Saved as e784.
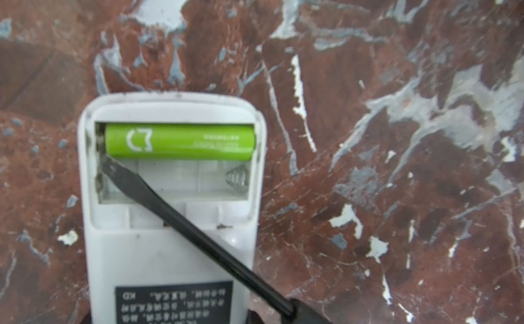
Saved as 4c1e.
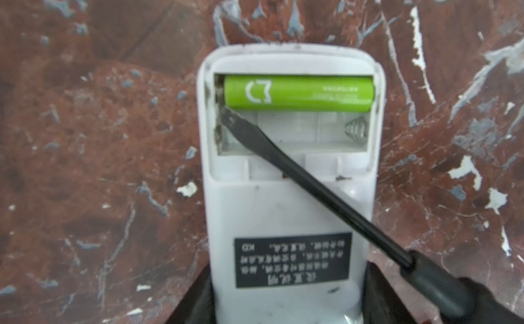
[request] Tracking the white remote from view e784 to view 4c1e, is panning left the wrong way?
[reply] Yes.
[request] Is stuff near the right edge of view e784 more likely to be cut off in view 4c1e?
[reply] Yes.
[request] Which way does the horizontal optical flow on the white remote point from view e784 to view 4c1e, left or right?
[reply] Right.
